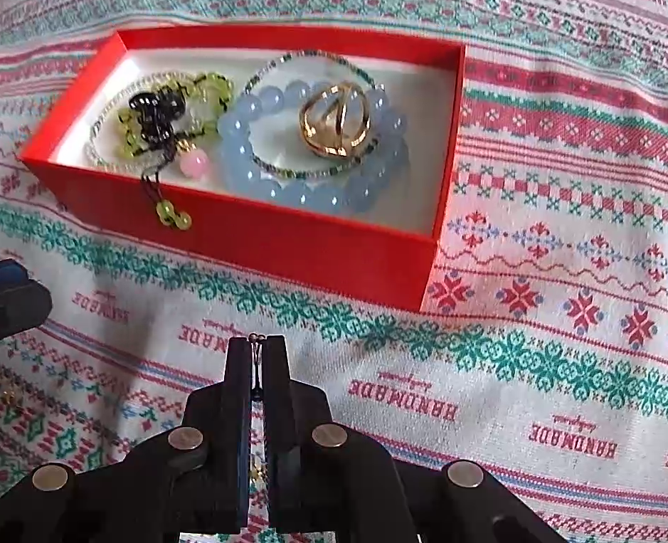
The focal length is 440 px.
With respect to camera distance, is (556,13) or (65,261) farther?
(556,13)

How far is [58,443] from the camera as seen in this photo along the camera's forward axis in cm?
15.8

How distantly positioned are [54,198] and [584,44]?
1.097 feet

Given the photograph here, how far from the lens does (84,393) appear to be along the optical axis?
16.9 cm

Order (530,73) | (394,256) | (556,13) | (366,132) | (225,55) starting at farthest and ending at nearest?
(556,13) > (530,73) > (225,55) > (366,132) > (394,256)

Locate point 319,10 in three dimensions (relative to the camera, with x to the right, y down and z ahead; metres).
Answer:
(-0.003, -0.157, 0.232)

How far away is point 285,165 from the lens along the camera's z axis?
164 millimetres

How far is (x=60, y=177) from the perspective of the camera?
0.521 ft

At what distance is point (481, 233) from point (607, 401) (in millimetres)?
90

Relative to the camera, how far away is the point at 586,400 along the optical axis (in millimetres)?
147

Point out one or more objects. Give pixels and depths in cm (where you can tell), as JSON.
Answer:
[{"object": "blue bead bracelet", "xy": [321, 193]}, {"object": "red jewelry box", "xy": [263, 231], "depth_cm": 14.5}, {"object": "thin earring hook", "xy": [259, 339]}, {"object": "green bead bracelet", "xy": [211, 92]}]

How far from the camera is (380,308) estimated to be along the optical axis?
0.174 metres

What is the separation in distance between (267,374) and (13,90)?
1.034ft

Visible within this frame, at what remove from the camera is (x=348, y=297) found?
0.176 m

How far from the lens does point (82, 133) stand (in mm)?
183

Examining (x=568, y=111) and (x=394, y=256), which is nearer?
(x=394, y=256)

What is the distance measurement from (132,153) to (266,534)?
16.8 cm

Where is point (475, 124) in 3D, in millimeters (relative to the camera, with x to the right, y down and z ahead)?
(74, -72, 206)
